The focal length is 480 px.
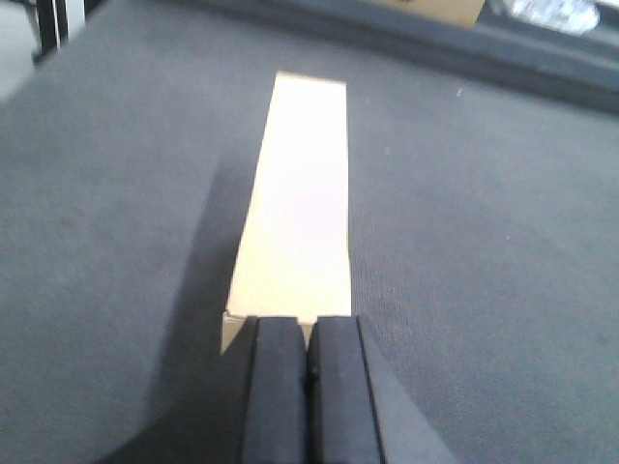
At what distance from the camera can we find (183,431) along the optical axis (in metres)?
0.081

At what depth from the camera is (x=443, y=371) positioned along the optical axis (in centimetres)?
38.8

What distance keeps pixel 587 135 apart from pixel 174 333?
2.539 ft

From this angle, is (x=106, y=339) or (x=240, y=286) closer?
(x=240, y=286)

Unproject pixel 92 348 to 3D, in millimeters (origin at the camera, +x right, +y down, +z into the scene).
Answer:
(-143, 96, 339)

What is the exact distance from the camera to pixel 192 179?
19.78 inches

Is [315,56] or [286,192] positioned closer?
[286,192]

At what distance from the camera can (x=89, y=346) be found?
13.39 inches

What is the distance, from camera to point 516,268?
50.9 cm

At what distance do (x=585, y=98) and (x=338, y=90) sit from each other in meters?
0.678

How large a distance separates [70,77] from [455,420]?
1.895 ft

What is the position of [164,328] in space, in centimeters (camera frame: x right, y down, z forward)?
(-9.8, 8.8, 36.2)

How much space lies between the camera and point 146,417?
312mm

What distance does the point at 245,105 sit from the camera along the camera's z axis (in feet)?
2.114

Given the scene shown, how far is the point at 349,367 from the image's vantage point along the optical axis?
0.100 metres

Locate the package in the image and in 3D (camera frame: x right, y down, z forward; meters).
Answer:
[300, 208], at (0.002, -0.002, 0.270)

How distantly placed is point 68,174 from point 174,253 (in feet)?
0.482

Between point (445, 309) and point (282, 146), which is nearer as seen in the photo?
point (282, 146)
